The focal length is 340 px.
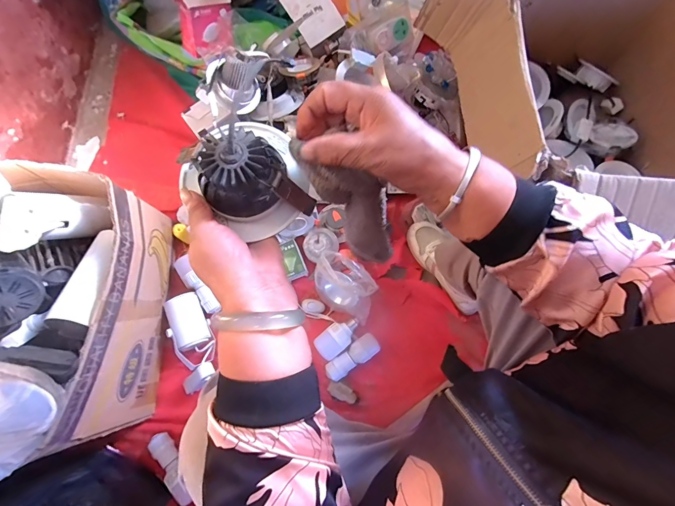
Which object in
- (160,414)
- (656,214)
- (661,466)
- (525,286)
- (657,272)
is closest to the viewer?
(661,466)

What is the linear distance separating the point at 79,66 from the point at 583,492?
1232 millimetres

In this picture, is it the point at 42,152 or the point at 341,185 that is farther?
the point at 42,152

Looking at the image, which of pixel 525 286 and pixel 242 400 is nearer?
pixel 242 400

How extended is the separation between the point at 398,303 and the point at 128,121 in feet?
2.826

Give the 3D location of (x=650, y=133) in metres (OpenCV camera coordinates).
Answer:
(0.684, -0.261, 0.749)

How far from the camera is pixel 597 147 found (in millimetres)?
791

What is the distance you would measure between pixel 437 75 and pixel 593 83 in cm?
41.2

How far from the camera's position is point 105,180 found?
579 millimetres

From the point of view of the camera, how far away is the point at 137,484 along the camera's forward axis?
2.233 feet

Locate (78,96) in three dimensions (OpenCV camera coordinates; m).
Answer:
(-0.674, -0.409, 0.891)

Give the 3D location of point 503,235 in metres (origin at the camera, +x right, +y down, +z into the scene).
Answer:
(0.143, -0.015, 0.295)

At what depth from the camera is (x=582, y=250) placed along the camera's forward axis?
0.271 meters

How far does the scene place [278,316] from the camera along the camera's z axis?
0.270 metres

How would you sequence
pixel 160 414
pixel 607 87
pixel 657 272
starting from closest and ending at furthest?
pixel 657 272
pixel 160 414
pixel 607 87

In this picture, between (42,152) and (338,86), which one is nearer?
(338,86)

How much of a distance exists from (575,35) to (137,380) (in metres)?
1.234

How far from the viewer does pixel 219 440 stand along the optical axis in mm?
254

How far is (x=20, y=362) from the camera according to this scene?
45.4 centimetres

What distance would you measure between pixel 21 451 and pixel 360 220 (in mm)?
545

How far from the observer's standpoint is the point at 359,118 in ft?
0.849

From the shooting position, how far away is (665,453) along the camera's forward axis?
6.52 inches

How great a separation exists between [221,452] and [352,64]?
2.515 feet
